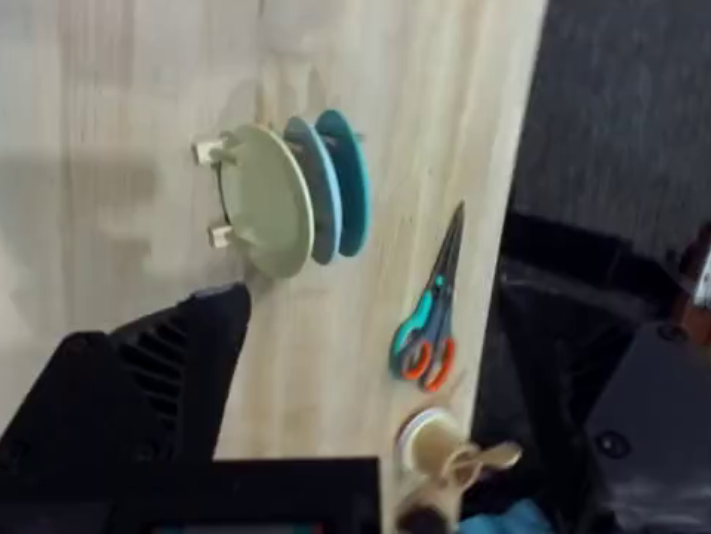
Check: the surface at (22, 244) nearer than 16 cm to camera?
a) No b) Yes
=> a)
What depth does the camera see the surface at (64, 223) at?
a) 24 cm b) 39 cm
=> b)
How far is the rack @ (209, 153) from me, looking through this camera?
a) 41 cm b) 24 cm
=> a)
Find the depth of the surface at (221, 97).
a) 42 cm b) 24 cm
=> a)
depth of the surface at (147, 144)
a) 40 cm b) 26 cm
=> a)
For this image, is the camera closer to the surface at (366, 57) or not, when compared with the surface at (209, 63)?
a) No b) Yes
=> a)
Could you estimate how far the surface at (224, 30) is from the camera?
a) 60 cm b) 41 cm c) 28 cm
=> b)
Using depth, how far is the rack @ (209, 153) from the surface at (209, 63)?
a) 7 cm b) 11 cm
=> a)
